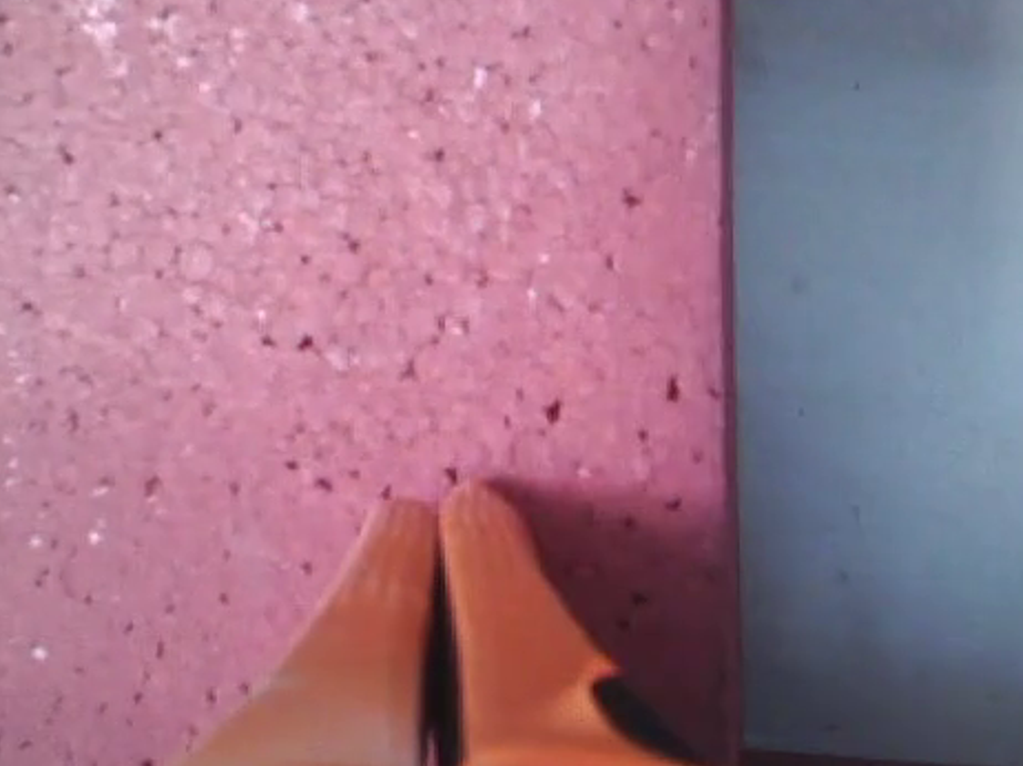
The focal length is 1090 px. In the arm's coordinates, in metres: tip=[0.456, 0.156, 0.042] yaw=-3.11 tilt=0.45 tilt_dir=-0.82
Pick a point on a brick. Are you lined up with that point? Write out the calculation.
Brick: pixel (173, 237)
Where the gripper would land: (455, 562)
Gap right in the image ≈ -0.037 m
Gap up in the image ≈ 0.037 m
Image right, in the arm's axes = (cos(yaw), sin(yaw)) = (cos(-3.11), sin(-3.11)) = (-1.000, -0.032)
Image up, in the arm's axes = (-sin(yaw), cos(yaw)) = (0.032, -1.000)
Move = gap right × image right + gap up × image up = -0.037 × (-1.000, -0.032) + 0.037 × (0.032, -1.000) = (0.038, -0.036) m
Goal = tip + move = (0.456, 0.156) + (0.038, -0.036) = (0.494, 0.120) m
Distance to move = √(0.038² + (-0.036)²) = 0.052 m
Lined up (within 0.02 m)? 0.052 ≥ 0.02, so no
